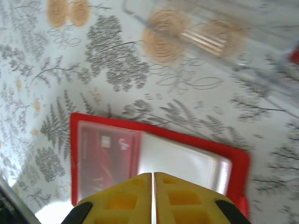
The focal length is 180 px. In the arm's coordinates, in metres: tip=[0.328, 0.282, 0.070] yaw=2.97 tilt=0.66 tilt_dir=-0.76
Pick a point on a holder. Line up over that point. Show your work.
Holder: at (187, 163)
Spot straight below the gripper: (187, 154)
Gap right in the image ≈ -0.001 m
Gap up in the image ≈ -0.007 m
Image right, in the arm's axes = (cos(yaw), sin(yaw)) = (cos(2.97), sin(2.97)) = (-0.985, 0.171)
Image up, in the arm's axes = (-sin(yaw), cos(yaw)) = (-0.171, -0.985)
Move = gap right × image right + gap up × image up = -0.001 × (-0.985, 0.171) + (-0.007) × (-0.171, -0.985) = (0.002, 0.007) m
Target = tip + move = (0.328, 0.282) + (0.002, 0.007) = (0.330, 0.289) m
Distance to move = √(0.002² + 0.007²) = 0.007 m
Lined up before the move (within 0.02 m)? 0.007 < 0.02, so yes
